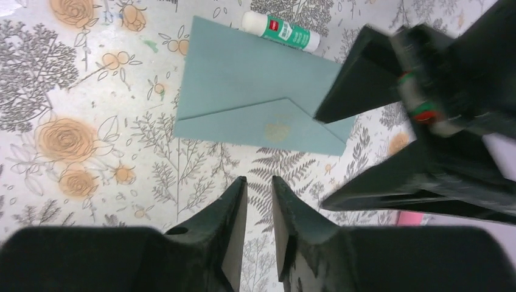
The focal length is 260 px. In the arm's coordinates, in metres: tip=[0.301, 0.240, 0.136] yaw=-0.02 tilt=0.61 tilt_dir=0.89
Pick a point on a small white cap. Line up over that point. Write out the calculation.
Small white cap: pixel (255, 20)
Where the gripper would land: (208, 118)
Offset right in the picture: about 0.048 m
Offset up in the picture: about 0.088 m
Picture right, in the arm's axes = (cos(yaw), sin(yaw)) = (cos(-0.02), sin(-0.02)) = (1.000, -0.020)
Picture up, in the arm's axes = (-sin(yaw), cos(yaw)) = (0.020, 1.000)
Move = offset right * picture right + offset up * picture up = 0.048 * (1.000, -0.020) + 0.088 * (0.020, 1.000) = (0.050, 0.087) m
New position = tip + move = (0.301, 0.240) + (0.050, 0.087) = (0.351, 0.327) m
Distance to move = sqrt(0.050^2 + 0.087^2) = 0.100 m
Lined up before moving (within 0.02 m)? 0.100 >= 0.02, so no
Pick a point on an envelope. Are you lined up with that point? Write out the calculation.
Envelope: pixel (257, 83)
Where the gripper would land: (208, 118)
Offset right in the picture: about 0.052 m
Offset up in the picture: about 0.030 m
Picture right, in the arm's axes = (cos(yaw), sin(yaw)) = (cos(-0.02), sin(-0.02)) = (1.000, -0.020)
Picture up, in the arm's axes = (-sin(yaw), cos(yaw)) = (0.020, 1.000)
Move = offset right * picture right + offset up * picture up = 0.052 * (1.000, -0.020) + 0.030 * (0.020, 1.000) = (0.053, 0.029) m
New position = tip + move = (0.301, 0.240) + (0.053, 0.029) = (0.354, 0.269) m
Distance to move = sqrt(0.053^2 + 0.029^2) = 0.060 m
Lined up (within 0.02 m)? 0.060 >= 0.02, so no
